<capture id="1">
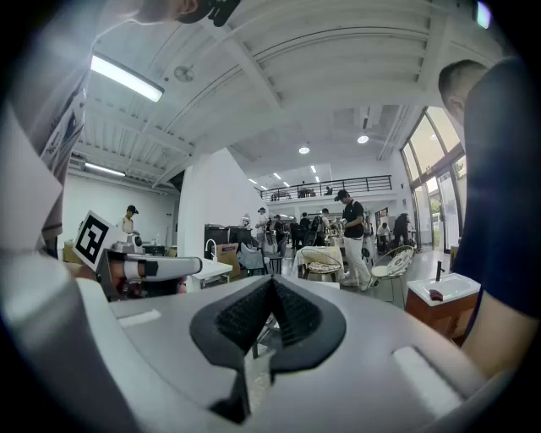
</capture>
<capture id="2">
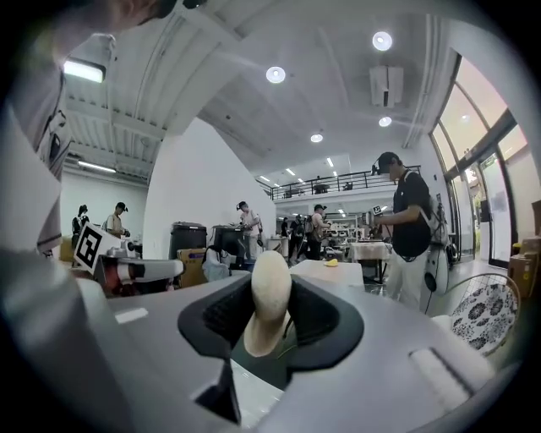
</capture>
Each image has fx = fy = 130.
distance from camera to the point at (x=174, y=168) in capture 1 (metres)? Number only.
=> 2.44
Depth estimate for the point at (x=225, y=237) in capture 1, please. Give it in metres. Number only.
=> 2.59
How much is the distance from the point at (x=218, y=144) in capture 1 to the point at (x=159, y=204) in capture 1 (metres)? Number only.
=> 4.02
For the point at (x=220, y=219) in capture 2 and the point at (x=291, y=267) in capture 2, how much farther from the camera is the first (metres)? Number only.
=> 1.66
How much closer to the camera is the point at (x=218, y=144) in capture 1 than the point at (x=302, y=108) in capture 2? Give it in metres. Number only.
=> 2.31
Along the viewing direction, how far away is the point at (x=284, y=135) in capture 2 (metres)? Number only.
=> 5.68
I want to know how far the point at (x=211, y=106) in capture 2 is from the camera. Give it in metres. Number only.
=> 4.20
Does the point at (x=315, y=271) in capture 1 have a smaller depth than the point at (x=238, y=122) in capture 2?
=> Yes.
